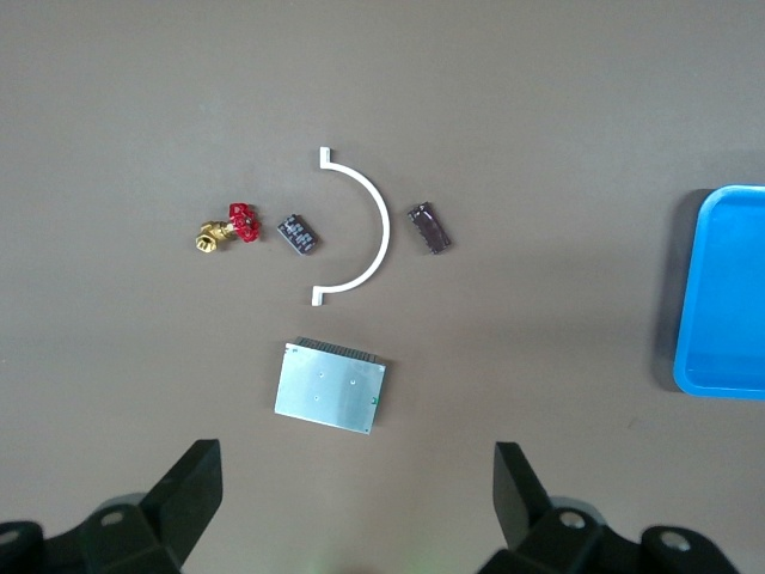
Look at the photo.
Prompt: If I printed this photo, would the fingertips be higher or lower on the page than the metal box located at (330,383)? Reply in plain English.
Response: The fingertips are lower in the photo.

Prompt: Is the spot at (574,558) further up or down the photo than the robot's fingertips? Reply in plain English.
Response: In the photo, the spot at (574,558) appears further down.

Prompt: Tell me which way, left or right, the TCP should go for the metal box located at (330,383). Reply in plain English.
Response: Going by the photo, left.

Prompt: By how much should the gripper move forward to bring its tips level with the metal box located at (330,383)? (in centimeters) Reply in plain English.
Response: 42.7 centimetres.

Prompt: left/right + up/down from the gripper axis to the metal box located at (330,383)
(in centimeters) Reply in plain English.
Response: The gripper should go 6.2 centimetres to the left and 9.3 centimetres down.

